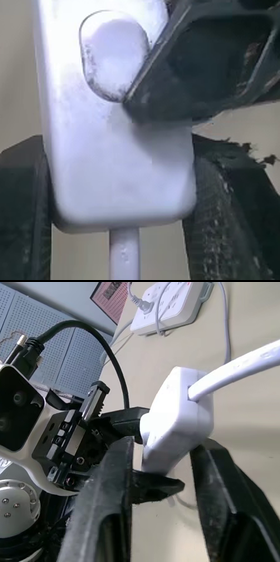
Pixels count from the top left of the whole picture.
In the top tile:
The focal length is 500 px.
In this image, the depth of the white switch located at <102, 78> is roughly 3.4 in.
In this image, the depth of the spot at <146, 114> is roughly 3.3 in.
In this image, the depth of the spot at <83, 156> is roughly 3.3 in.
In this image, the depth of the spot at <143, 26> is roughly 3.6 in.
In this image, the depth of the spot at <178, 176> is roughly 3.4 in.
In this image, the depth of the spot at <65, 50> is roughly 3.4 in.
